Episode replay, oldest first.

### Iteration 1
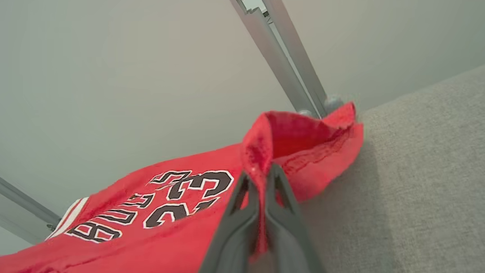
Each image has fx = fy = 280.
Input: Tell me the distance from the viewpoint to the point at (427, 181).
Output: 7.6 in or so.
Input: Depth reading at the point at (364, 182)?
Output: 8.7 in or so.
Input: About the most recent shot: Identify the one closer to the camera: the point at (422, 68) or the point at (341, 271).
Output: The point at (341, 271), by the look of it.
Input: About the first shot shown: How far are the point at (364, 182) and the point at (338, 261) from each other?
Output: Somewhere around 2.8 in.

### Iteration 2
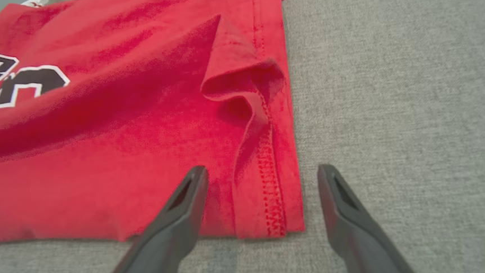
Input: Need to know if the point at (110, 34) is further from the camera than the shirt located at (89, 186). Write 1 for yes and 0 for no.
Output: 1
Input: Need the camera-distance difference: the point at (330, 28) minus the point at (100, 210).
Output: The point at (330, 28) is farther by 1.6 in.
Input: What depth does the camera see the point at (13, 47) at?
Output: Depth: 9.2 in.
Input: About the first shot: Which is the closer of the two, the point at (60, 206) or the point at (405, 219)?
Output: The point at (405, 219) sits closer.
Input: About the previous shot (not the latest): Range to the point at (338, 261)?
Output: It's roughly 7.2 in from the lens.
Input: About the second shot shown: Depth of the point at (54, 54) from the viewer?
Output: About 8.0 in from the camera.
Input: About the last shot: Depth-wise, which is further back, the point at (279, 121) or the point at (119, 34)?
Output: I think the point at (119, 34).
